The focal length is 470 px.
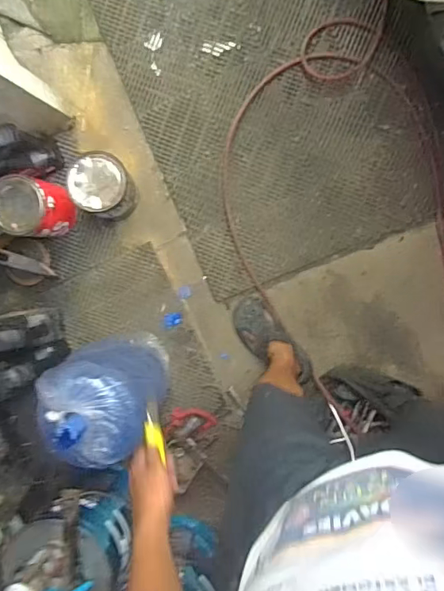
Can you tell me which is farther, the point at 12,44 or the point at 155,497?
the point at 12,44

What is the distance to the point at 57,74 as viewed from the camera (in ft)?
4.693

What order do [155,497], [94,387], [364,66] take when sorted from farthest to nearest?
1. [364,66]
2. [94,387]
3. [155,497]

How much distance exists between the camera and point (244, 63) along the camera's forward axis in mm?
1358

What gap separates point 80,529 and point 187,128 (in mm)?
1118

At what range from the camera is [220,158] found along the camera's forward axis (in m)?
1.389

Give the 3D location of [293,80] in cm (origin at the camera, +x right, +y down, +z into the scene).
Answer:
(20.4, -61.1, 134.5)

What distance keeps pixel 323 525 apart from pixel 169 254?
1.110 meters

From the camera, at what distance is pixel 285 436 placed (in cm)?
79.1

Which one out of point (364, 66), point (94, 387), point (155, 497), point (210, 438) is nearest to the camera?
point (155, 497)

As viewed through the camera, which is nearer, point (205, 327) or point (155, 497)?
point (155, 497)

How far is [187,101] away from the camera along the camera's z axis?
4.536 feet

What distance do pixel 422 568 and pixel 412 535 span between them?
0.153 ft

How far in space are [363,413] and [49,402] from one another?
872mm

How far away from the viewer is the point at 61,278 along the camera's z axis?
1.470 meters

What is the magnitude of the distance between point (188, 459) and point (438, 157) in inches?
45.02

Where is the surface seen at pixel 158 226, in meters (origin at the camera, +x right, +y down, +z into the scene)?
(-0.193, -0.212, 1.449)

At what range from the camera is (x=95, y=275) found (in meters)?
1.471

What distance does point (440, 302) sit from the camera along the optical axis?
1.362 meters

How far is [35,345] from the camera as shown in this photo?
53.11 inches

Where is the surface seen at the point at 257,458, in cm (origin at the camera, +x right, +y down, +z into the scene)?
(5.4, 24.9, 72.6)

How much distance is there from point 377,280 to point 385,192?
0.253 m

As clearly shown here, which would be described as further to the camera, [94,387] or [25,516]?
[25,516]
